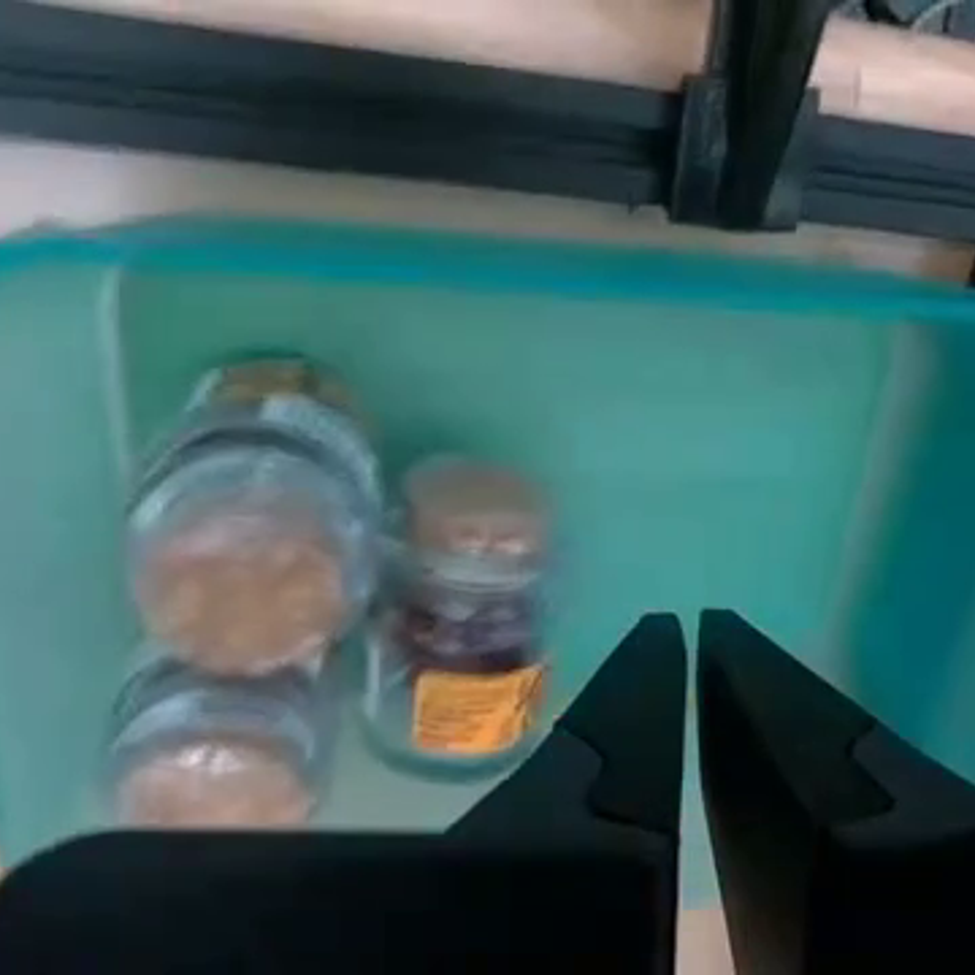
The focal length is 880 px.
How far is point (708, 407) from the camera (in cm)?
20.2
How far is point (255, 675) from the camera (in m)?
0.142
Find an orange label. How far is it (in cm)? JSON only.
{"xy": [472, 705], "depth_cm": 16.5}
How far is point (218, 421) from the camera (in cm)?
13.8
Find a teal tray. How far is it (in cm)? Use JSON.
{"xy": [827, 445], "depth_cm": 21.5}
